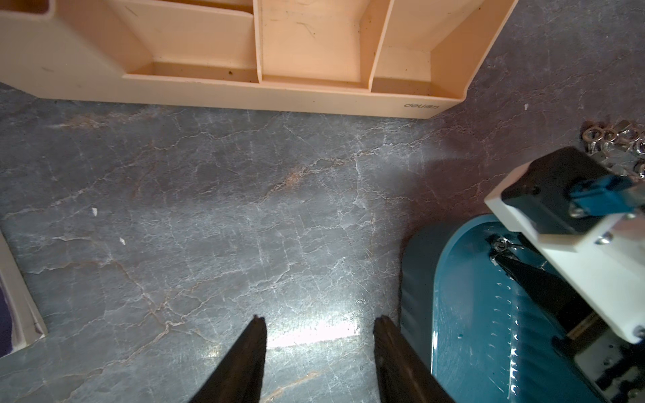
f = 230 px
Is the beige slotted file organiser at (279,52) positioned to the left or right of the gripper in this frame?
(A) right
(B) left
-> B
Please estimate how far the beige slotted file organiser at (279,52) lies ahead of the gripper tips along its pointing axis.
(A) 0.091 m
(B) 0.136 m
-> B
